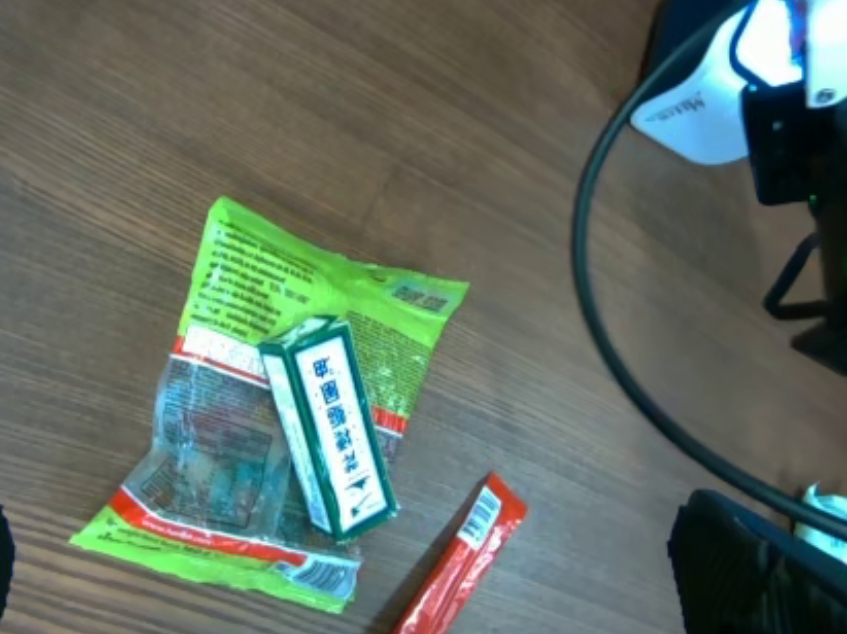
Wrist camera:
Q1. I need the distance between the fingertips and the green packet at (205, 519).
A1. The gap between the jaw tips and the green packet at (205, 519) is about 20.5 centimeters.

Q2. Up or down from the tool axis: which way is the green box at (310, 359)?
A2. To aim directly at the green box at (310, 359), the end effector must shift, in its own frame, down.

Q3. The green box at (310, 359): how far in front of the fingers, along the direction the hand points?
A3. The green box lies ahead of the gripper tips, along the gripper axis, by 17.2 centimeters.

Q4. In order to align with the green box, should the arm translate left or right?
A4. The green box is positioned to the gripper's left.

